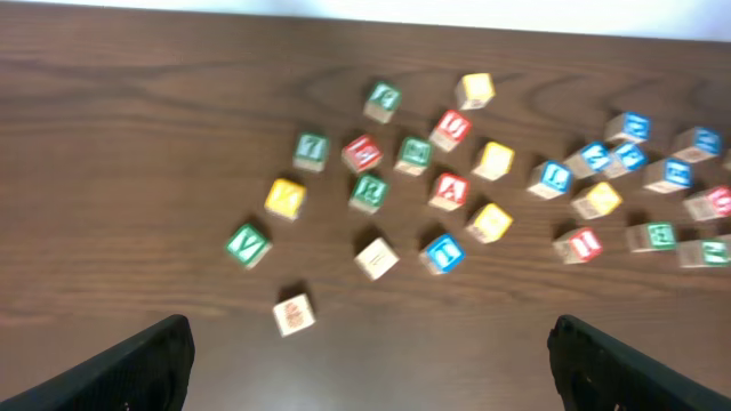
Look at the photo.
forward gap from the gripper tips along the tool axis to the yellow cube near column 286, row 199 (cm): 26.8
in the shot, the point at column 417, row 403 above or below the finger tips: below
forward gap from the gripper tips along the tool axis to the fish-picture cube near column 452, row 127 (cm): 34.1
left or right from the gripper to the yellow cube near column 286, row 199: left
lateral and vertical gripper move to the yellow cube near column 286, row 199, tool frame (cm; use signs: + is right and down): (-8.2, 8.6)
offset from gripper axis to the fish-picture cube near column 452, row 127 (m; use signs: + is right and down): (0.095, 0.031)
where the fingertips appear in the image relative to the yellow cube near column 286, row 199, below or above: below
